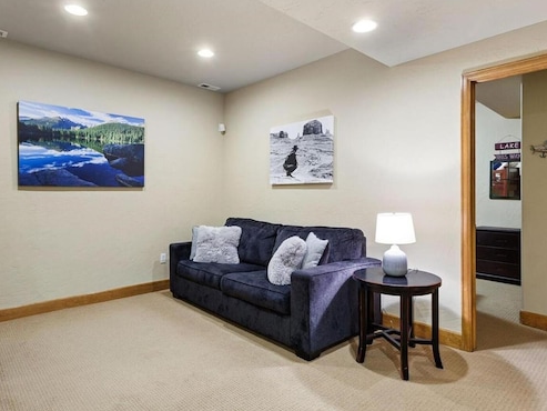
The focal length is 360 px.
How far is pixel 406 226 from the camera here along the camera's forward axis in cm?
267

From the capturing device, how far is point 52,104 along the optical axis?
11.8ft

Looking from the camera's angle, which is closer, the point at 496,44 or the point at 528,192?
the point at 496,44

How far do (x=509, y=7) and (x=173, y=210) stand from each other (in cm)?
381

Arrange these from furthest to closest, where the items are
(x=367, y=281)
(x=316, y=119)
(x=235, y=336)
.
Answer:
(x=316, y=119)
(x=235, y=336)
(x=367, y=281)

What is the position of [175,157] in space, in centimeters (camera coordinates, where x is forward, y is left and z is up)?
(460, 124, 62)

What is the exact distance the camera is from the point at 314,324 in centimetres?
263

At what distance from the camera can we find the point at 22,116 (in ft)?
11.1

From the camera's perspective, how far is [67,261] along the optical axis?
3.74 metres

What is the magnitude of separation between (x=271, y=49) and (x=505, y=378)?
3.25 metres

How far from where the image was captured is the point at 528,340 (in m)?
3.03

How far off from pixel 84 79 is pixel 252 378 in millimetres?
3413

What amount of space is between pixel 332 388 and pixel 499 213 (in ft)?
15.0

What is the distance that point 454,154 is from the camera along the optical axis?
113 inches

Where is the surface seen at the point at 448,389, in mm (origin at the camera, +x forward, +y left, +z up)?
(2254, -1059, -1110)

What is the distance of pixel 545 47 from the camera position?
96.5 inches

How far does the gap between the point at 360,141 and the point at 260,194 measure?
153 centimetres

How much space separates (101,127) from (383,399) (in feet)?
12.0

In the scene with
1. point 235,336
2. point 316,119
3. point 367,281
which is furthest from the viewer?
point 316,119

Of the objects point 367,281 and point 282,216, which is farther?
point 282,216

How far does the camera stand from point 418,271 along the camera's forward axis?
9.29ft

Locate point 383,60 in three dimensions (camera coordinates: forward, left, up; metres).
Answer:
(3.11, -0.93, 1.23)
